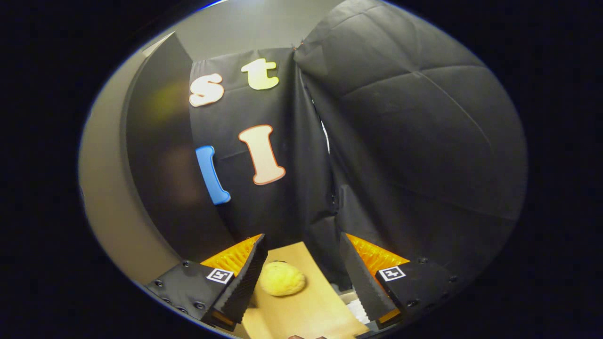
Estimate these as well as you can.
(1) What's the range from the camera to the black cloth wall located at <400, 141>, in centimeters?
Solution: roughly 34.4 cm
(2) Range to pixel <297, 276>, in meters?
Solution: roughly 0.420 m
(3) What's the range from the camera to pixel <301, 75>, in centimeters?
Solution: roughly 70.8 cm
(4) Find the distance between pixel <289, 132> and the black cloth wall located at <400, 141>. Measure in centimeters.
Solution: roughly 55.9 cm
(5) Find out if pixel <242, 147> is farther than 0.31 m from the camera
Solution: yes
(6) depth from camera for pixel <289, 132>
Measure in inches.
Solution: roughly 30.0 in
